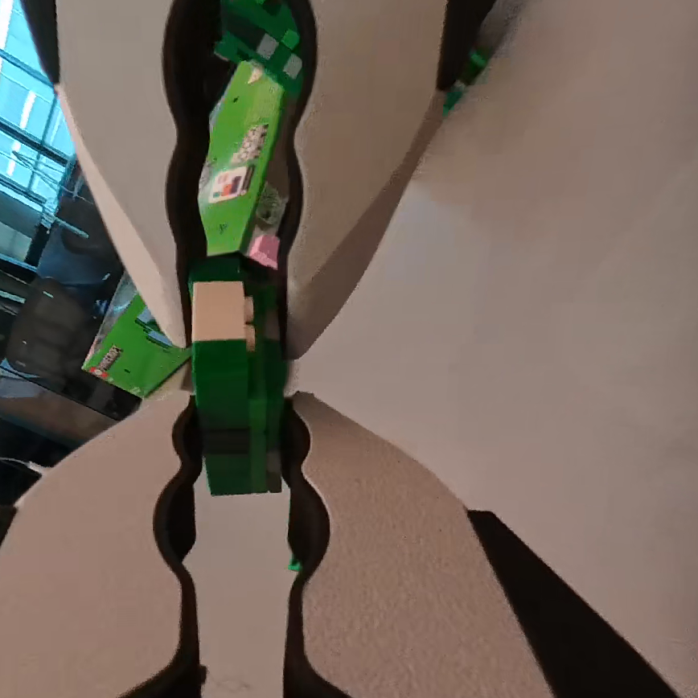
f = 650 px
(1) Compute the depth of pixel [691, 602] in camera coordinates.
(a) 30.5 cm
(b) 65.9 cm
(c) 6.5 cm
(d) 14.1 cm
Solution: d
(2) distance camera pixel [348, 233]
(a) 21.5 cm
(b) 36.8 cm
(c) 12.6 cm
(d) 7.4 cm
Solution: c
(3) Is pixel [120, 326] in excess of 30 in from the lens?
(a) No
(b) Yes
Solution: a
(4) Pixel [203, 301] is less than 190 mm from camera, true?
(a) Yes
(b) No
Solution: a
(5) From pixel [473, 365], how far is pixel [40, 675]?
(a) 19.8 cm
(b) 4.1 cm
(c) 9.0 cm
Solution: a
